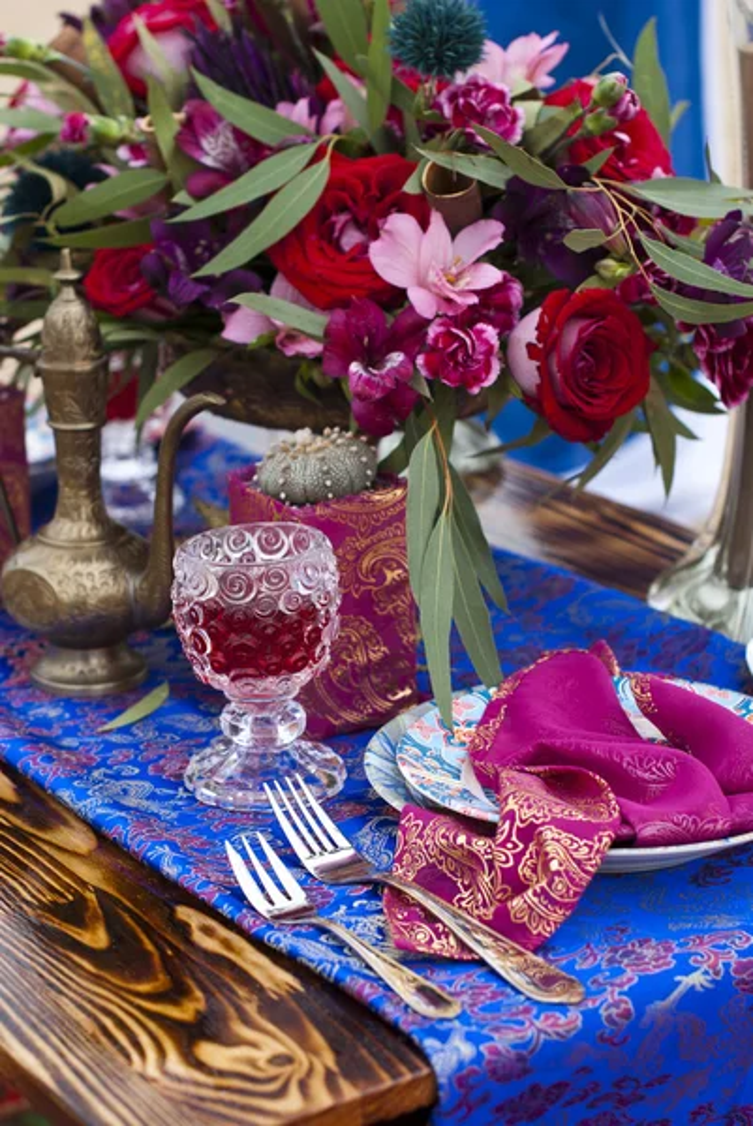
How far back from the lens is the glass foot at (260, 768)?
46.7 in or so.
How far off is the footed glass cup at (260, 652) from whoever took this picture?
Roughly 45.4 in.
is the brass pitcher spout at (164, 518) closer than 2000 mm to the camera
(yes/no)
yes
